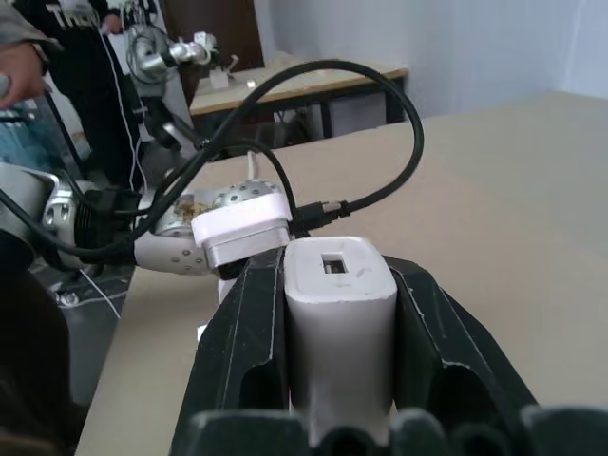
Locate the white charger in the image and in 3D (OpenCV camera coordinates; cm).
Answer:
[340,305], at (0.7, 1.4, 6.8)

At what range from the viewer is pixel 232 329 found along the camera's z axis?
6.2 centimetres

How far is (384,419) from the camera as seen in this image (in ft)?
0.257

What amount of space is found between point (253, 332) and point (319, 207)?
0.163 m

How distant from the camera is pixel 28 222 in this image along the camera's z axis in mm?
247

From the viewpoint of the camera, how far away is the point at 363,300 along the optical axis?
0.068m

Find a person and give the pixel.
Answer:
(28, 58)

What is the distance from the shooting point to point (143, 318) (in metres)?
0.351

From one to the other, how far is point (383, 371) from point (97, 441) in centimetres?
25.8

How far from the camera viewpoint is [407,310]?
69 millimetres

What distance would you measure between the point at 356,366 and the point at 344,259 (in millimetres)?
22

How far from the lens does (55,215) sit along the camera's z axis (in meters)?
0.269

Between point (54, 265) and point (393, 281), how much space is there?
0.292m

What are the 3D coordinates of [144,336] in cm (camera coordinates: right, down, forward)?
(-13.7, 9.7, 33.2)

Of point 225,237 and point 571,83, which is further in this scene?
point 571,83

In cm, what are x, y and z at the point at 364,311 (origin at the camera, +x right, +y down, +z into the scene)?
(1.2, 1.5, 6.8)

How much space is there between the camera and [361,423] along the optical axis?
0.078 m

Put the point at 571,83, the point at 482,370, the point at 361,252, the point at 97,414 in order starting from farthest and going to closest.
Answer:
the point at 571,83 > the point at 97,414 > the point at 361,252 > the point at 482,370

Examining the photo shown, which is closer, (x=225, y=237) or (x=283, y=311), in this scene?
(x=283, y=311)
